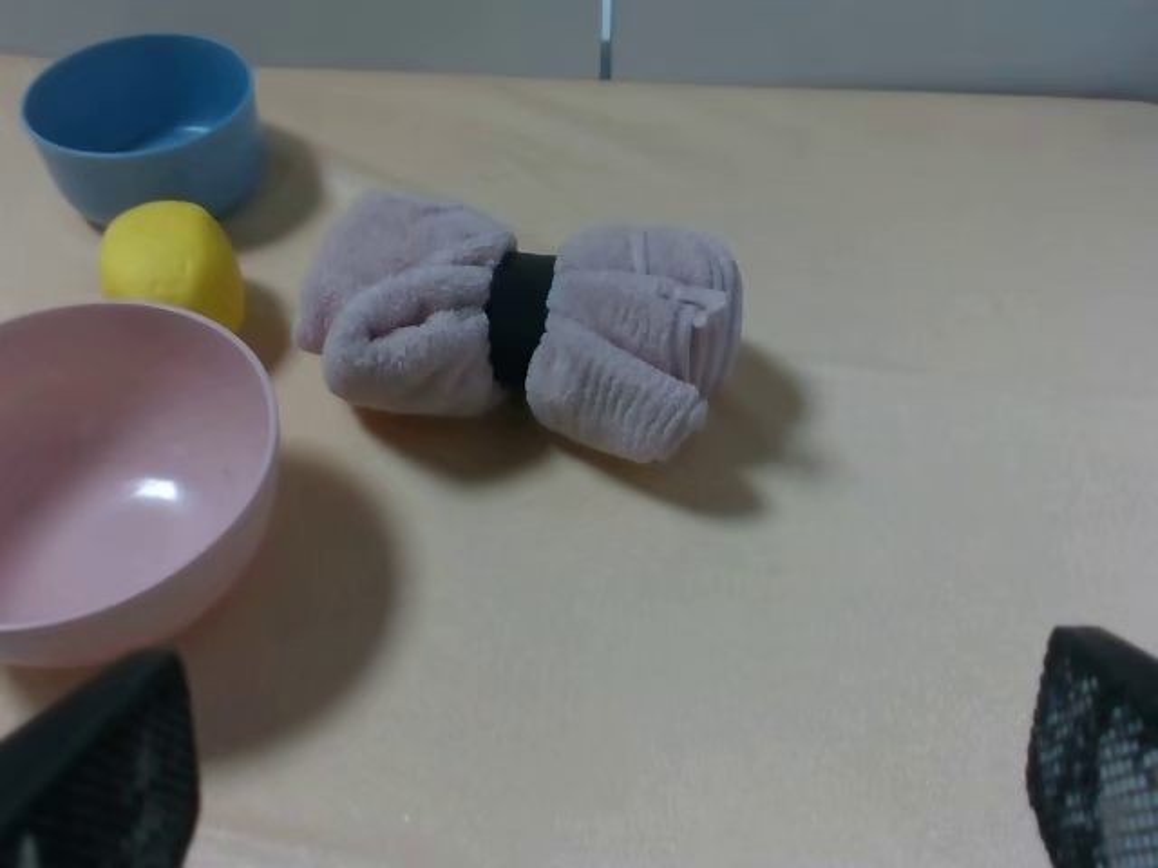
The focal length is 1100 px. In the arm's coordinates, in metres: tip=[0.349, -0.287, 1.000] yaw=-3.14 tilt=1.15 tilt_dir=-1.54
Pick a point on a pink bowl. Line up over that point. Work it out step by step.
Pink bowl: at (138, 411)
Spot straight below the gripper: below the image
Offset right in the image ≈ -0.188 m
Offset up in the image ≈ 0.264 m
Image right, in the arm's axes = (cos(yaw), sin(yaw)) = (cos(-3.14), sin(-3.14)) = (-1.000, -0.002)
Image up, in the arm's axes = (-sin(yaw), cos(yaw)) = (0.002, -1.000)
Move = offset right × image right + offset up × image up = -0.188 × (-1.000, -0.002) + 0.264 × (0.002, -1.000) = (0.189, -0.264) m
Target = tip + move = (0.349, -0.287) + (0.189, -0.264) = (0.538, -0.551) m
Distance to move = √(0.189² + (-0.264)²) = 0.325 m
Lined up to begin with (within 0.02 m)? 0.325 ≥ 0.02, so no
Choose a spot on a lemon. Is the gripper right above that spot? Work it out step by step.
Lemon: at (167, 254)
Spot straight below the gripper: below the image
Offset right in the image ≈ -0.182 m
Offset up in the image ≈ 0.329 m
Image right, in the arm's axes = (cos(yaw), sin(yaw)) = (cos(-3.14), sin(-3.14)) = (-1.000, -0.002)
Image up, in the arm's axes = (-sin(yaw), cos(yaw)) = (0.002, -1.000)
Move = offset right × image right + offset up × image up = -0.182 × (-1.000, -0.002) + 0.329 × (0.002, -1.000) = (0.183, -0.329) m
Target = tip + move = (0.349, -0.287) + (0.183, -0.329) = (0.532, -0.616) m
Distance to move = √(0.183² + (-0.329)²) = 0.376 m
Lined up (within 0.02 m)? 0.376 ≥ 0.02, so no
